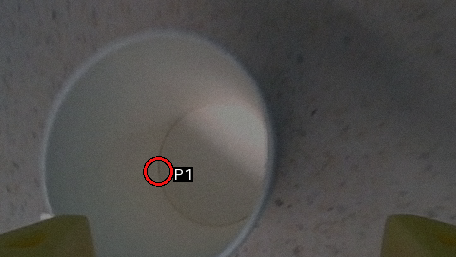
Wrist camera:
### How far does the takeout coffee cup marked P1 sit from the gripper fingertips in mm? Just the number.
179

